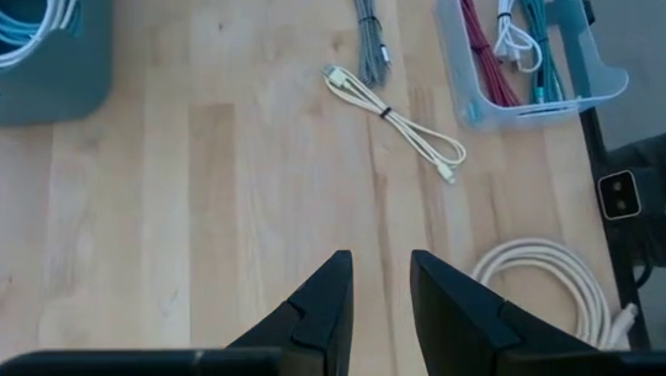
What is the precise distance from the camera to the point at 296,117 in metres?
0.43

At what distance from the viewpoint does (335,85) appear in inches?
17.13

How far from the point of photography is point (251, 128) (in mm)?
424

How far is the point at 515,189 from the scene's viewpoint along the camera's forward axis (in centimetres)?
40.8

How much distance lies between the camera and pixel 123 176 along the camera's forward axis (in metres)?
0.41

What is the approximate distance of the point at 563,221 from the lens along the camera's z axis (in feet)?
1.31

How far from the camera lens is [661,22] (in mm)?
1364

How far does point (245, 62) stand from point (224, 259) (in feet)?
0.70

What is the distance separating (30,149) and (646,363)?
518 millimetres

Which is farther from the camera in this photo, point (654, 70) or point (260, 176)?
point (654, 70)

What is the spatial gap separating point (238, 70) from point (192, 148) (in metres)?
0.10

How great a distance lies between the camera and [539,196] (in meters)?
0.41

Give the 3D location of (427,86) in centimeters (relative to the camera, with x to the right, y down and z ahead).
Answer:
(10.4, -11.1, 43.6)

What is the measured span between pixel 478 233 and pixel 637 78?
1.33 m

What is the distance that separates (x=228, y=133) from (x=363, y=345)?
0.25 m

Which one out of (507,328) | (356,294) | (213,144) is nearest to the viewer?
(507,328)

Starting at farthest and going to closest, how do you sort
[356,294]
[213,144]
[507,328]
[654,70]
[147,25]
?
[654,70], [147,25], [213,144], [356,294], [507,328]

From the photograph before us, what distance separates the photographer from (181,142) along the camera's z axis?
1.380ft

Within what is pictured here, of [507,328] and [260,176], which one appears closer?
[507,328]

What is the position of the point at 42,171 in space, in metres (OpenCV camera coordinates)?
(-0.298, -0.016, 0.413)

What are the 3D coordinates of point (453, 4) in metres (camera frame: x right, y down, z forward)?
(0.123, -0.187, 0.403)

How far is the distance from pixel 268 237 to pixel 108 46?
0.26 meters
